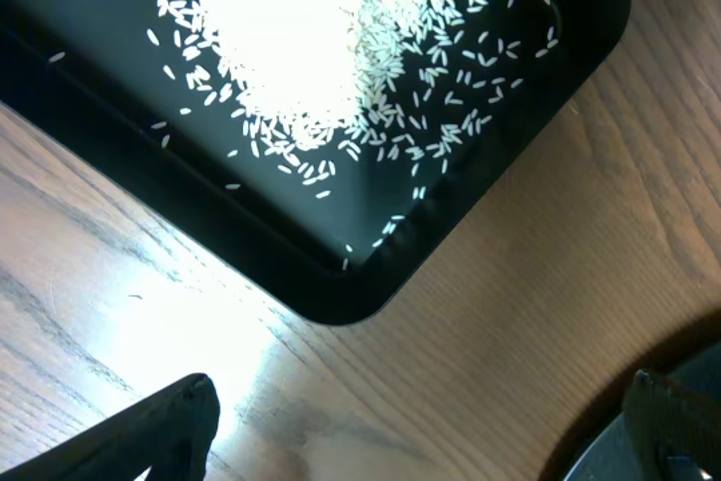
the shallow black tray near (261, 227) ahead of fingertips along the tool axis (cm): 11.2
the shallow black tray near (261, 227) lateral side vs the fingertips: left
